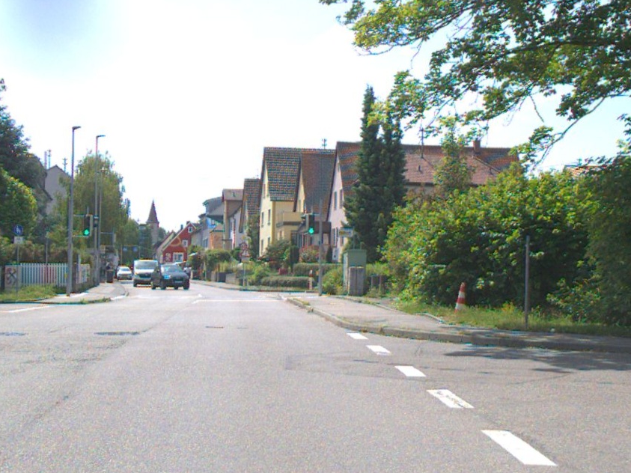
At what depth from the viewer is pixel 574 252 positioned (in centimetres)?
2844

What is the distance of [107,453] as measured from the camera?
347 inches

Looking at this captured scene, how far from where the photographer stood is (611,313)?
22.1 m

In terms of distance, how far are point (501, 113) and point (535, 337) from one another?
6.82m

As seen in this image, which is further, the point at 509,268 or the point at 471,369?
the point at 509,268

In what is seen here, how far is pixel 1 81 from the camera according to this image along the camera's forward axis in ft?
143

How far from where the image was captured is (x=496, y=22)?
21388 millimetres

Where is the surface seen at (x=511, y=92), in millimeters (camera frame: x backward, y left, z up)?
(-24817, -3986, 2807)

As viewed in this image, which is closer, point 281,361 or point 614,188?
point 281,361

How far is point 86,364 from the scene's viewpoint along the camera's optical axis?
15.5 m

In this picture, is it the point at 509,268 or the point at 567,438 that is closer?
the point at 567,438

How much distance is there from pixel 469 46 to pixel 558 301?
6.50 meters

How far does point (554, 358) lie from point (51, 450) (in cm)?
1065

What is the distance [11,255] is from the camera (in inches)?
2383

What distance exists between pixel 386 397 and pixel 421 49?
1162 centimetres

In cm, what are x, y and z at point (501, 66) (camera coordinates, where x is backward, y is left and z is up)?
(-2409, -367, 320)

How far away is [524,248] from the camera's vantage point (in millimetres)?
28429

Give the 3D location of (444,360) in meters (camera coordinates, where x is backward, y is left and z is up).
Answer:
(-17.84, -1.90, -1.74)

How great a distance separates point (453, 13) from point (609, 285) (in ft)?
19.6

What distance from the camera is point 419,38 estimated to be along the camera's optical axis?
78.6 ft

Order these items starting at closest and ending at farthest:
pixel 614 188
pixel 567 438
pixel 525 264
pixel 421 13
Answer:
pixel 567 438
pixel 614 188
pixel 421 13
pixel 525 264

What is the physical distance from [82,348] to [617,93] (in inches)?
486

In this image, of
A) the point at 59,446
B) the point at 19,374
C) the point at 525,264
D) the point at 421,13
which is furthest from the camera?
the point at 525,264
